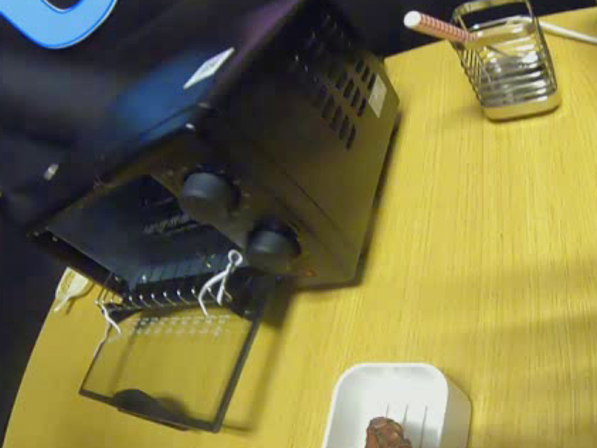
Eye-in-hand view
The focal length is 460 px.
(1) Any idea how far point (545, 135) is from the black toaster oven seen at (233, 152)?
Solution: ~0.251 m
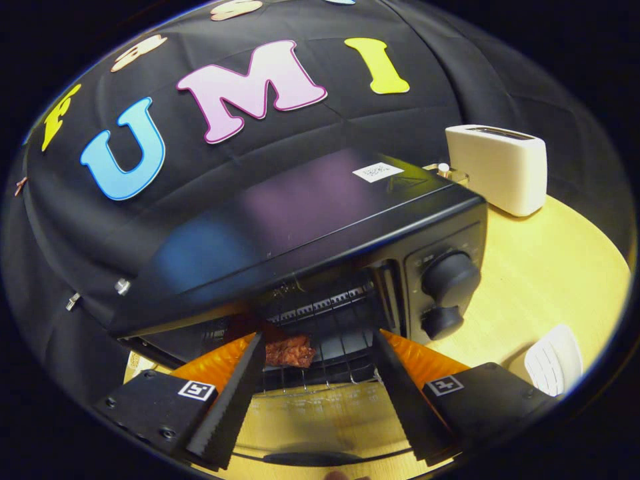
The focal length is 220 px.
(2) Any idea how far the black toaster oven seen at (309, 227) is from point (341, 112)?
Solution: ~0.548 m
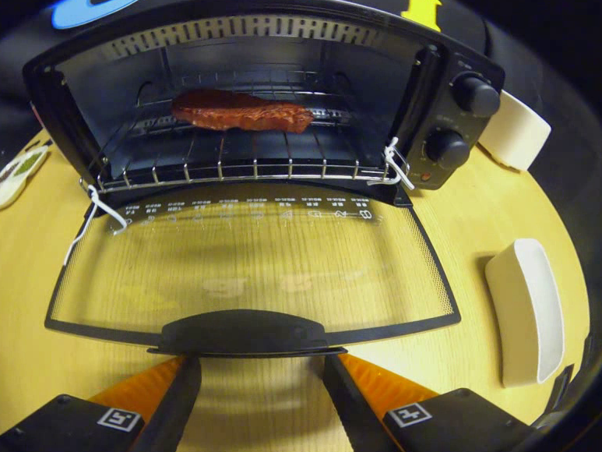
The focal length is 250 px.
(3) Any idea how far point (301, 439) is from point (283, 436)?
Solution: ~0.012 m
